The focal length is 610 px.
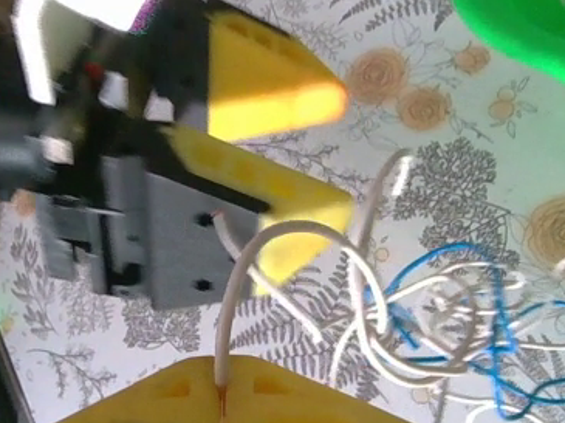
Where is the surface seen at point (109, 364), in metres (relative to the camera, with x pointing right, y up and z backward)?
(-0.113, -0.100, -0.392)

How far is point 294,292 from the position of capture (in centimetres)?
35.4

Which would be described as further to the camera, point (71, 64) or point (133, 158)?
point (71, 64)

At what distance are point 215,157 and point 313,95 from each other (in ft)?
0.257

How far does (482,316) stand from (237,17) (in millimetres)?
183

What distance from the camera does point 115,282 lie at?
19.7cm

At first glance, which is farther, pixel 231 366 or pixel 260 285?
pixel 260 285

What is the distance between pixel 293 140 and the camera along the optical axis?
0.393 m

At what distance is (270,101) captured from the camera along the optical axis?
0.242m

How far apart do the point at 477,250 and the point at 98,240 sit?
206mm

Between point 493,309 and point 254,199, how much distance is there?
180 mm

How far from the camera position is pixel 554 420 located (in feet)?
0.919

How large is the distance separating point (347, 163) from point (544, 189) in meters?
0.107

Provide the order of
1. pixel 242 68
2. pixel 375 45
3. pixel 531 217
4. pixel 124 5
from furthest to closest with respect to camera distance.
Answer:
pixel 375 45
pixel 531 217
pixel 242 68
pixel 124 5

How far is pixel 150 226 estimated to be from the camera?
0.172 metres

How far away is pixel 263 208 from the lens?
0.553 ft

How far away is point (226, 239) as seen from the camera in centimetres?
17.0

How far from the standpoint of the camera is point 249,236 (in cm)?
17.0

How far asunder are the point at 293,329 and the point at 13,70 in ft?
0.702

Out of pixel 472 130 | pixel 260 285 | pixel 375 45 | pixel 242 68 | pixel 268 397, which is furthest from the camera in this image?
pixel 375 45

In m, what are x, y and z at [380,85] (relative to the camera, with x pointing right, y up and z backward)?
(0.060, 0.078, -0.379)

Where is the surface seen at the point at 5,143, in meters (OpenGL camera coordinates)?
(-0.091, 0.022, -0.188)

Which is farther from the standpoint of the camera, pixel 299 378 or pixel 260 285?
pixel 260 285
